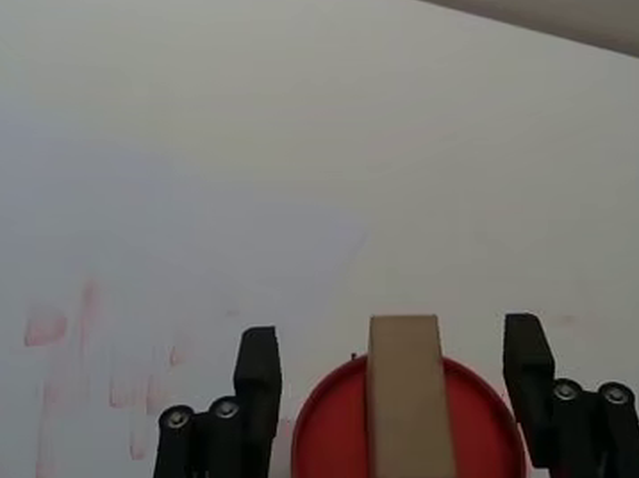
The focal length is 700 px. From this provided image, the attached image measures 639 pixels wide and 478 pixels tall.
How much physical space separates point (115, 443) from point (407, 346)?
0.333 feet

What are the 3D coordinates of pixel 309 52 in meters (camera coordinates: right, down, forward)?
(-0.005, -0.093, 0.343)

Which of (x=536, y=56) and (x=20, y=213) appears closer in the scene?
(x=20, y=213)

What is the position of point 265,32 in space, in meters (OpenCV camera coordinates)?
(-0.028, -0.106, 0.355)

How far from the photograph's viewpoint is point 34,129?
301 millimetres

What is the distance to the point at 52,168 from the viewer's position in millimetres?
286

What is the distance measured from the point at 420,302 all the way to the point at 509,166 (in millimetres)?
83

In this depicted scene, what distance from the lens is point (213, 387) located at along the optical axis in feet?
0.736

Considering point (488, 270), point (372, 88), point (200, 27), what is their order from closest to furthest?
point (488, 270), point (372, 88), point (200, 27)

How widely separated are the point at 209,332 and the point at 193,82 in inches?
5.39

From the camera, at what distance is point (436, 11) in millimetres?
373

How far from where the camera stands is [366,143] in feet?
0.986

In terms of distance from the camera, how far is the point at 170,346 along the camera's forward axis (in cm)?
23.4

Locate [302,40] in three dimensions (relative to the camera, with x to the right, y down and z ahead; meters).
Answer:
(-0.009, -0.101, 0.351)

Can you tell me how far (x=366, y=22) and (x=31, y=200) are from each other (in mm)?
189

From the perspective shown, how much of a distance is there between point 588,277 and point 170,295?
0.151 m

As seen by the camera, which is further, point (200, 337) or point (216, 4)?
point (216, 4)

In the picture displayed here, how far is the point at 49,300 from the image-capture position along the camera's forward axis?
245 mm

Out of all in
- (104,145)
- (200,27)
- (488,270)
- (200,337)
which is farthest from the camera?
(200,27)

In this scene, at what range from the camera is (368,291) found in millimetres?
251

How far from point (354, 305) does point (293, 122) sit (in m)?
0.100

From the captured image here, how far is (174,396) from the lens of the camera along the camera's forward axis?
0.728ft

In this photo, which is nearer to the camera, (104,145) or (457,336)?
(457,336)
